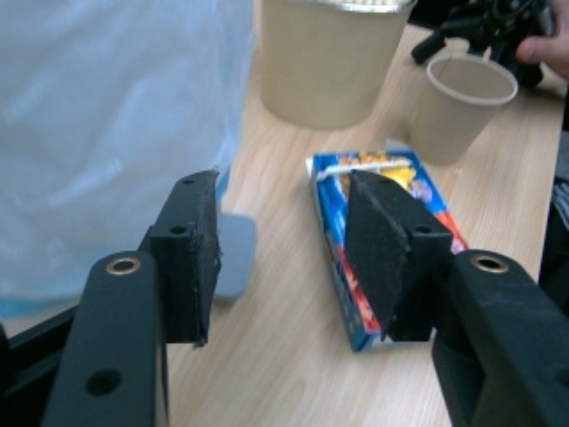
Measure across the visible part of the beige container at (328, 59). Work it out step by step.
Real size: about 12.5 cm
Edges: (262, 65), (390, 65)
Size in pixels = 390 - 262 = 128 px
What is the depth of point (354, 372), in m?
0.259
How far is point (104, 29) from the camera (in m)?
0.090
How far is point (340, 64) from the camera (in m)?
0.347
